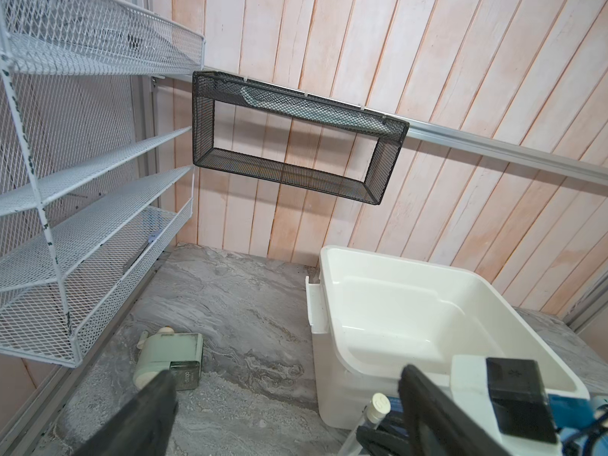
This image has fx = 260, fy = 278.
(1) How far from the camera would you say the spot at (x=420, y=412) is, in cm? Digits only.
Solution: 8.0
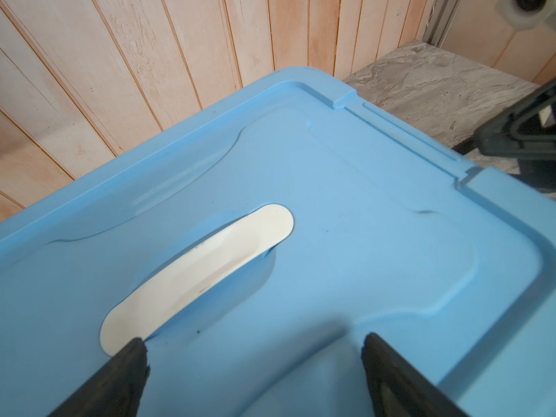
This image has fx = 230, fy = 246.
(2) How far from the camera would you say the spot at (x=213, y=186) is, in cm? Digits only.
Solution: 15.6
